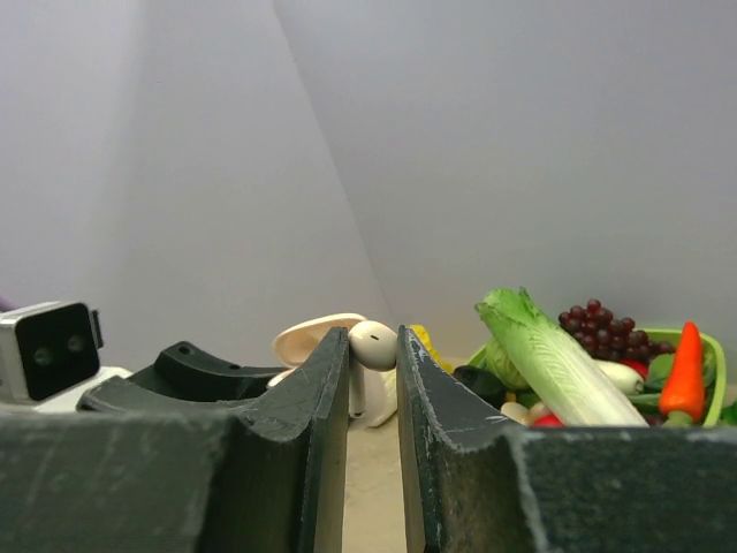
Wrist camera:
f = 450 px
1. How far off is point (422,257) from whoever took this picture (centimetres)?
About 92 cm from the camera.
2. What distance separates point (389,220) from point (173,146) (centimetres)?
Looks like 42 cm.
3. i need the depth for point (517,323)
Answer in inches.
Close to 25 in.
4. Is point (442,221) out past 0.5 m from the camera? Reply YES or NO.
YES
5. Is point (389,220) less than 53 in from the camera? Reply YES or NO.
YES
